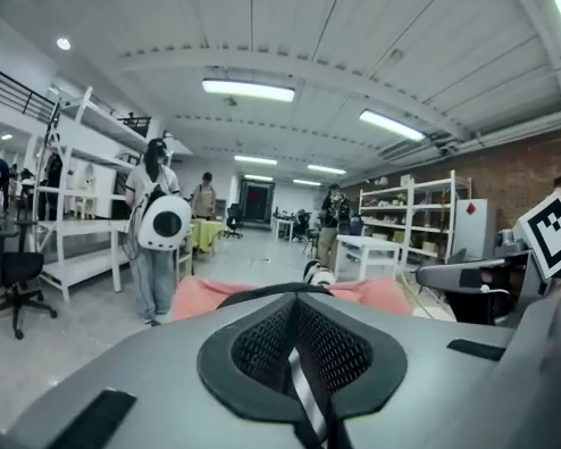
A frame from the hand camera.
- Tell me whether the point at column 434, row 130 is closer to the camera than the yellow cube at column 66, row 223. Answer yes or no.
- I'd need a view that shows the yellow cube, and this one doesn't.
- Does this frame include the seat? Answer yes or no.
- Yes.
